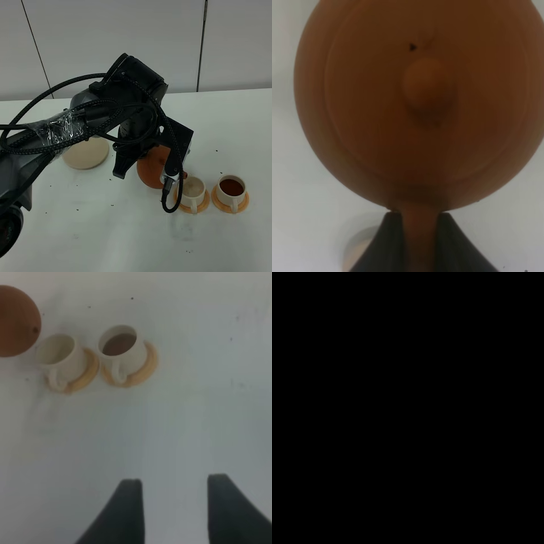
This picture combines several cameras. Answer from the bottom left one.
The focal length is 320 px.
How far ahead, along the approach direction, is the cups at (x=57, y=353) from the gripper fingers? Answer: 0.234 metres.
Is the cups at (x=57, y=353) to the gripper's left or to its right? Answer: Left.
